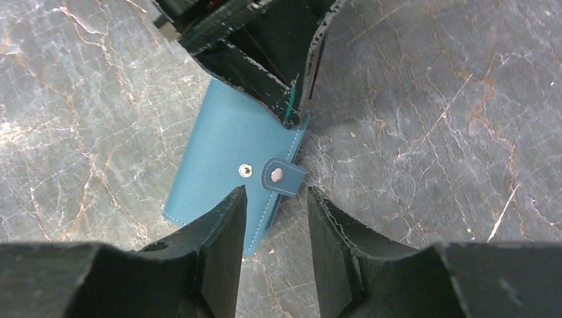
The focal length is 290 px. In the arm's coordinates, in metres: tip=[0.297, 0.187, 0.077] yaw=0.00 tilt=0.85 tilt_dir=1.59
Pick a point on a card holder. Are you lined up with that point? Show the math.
Card holder: pixel (242, 148)
Spot straight below the gripper: (277, 184)
Offset right in the image ≈ -0.023 m
Offset up in the image ≈ 0.023 m
Image right, in the arm's axes = (cos(yaw), sin(yaw)) = (cos(0.00), sin(0.00)) = (1.000, 0.000)
Image up, in the arm's axes = (-sin(yaw), cos(yaw)) = (0.000, 1.000)
Move = offset right × image right + offset up × image up = -0.023 × (1.000, 0.000) + 0.023 × (0.000, 1.000) = (-0.023, 0.023) m
Target = tip + move = (0.297, 0.187) + (-0.023, 0.023) = (0.274, 0.210) m
Distance to move = √((-0.023)² + 0.023²) = 0.033 m
Lined up (within 0.02 m)? 0.033 ≥ 0.02, so no
